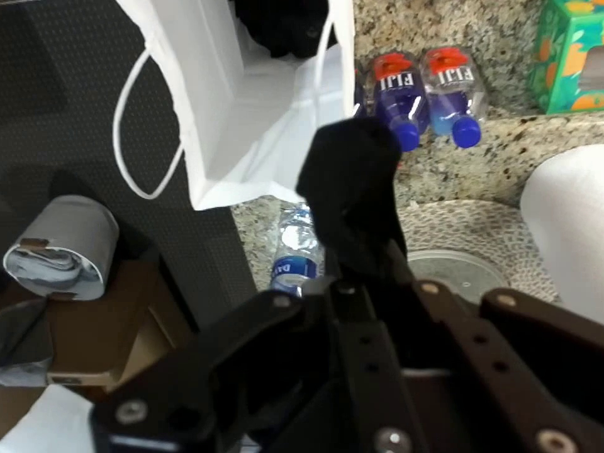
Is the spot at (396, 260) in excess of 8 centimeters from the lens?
yes
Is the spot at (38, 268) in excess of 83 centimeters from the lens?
yes
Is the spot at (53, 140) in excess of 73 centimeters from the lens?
yes
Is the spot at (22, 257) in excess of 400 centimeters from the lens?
no
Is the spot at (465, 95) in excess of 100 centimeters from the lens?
no
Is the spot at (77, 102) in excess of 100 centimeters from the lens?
yes
